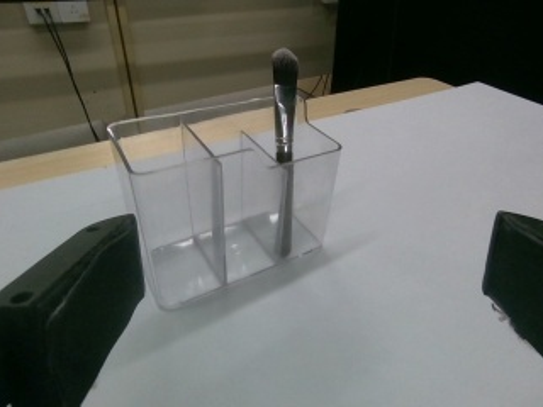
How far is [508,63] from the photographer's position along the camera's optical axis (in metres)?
1.043

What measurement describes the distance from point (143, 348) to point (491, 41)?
4.123ft

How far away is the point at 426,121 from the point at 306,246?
311 mm

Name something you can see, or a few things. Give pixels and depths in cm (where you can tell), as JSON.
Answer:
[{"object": "clear divided organiser", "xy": [223, 204]}, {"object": "dark makeup brush", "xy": [282, 128], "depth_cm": 25.0}]

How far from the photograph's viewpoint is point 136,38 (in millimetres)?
1314

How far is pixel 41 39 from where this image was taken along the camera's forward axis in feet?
3.742

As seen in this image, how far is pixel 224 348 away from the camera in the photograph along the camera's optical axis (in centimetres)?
21.1

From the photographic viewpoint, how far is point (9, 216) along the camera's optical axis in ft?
0.959

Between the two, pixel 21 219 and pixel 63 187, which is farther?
pixel 63 187

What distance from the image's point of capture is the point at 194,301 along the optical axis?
0.234 meters

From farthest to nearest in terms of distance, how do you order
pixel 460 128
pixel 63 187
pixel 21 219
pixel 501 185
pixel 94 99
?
pixel 94 99
pixel 460 128
pixel 501 185
pixel 63 187
pixel 21 219

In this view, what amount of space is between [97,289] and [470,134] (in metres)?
0.484

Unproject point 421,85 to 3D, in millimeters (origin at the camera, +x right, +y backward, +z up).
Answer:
(267, -649, 210)

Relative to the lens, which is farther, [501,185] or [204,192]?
[501,185]

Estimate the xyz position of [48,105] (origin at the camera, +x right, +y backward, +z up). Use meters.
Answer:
(-0.754, -1.246, 0.329)

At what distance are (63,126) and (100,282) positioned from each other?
4.755 feet

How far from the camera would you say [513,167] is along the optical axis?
0.393 metres

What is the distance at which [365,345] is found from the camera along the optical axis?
21.6 cm
